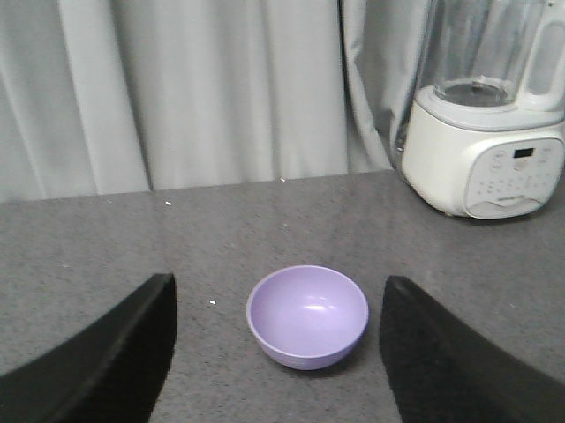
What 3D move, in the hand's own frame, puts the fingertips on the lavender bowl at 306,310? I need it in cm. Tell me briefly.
It's 3.5 centimeters right, 25.2 centimeters down and 34.7 centimeters forward.
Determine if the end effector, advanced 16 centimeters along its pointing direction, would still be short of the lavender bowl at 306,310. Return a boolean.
true
